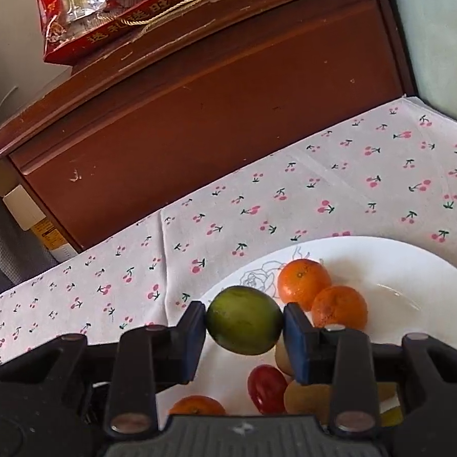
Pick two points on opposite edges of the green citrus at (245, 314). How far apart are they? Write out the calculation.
Physical span ~ 2.4 cm
Edge pixels: (234, 352), (253, 288)
Apparent span = sqrt((253 - 234)**2 + (352 - 288)**2) = 67 px
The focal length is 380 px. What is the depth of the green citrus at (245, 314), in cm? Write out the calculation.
Depth = focal length * physical span / apparent span = 380 * 2.4 / 67 = 13.6 cm
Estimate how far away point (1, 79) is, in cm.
67.2
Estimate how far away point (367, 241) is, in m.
0.235
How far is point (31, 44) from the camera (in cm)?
64.8
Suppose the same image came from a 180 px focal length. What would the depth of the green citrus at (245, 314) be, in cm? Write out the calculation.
Depth = focal length * physical span / apparent span = 180 * 2.4 / 67 = 6.4 cm
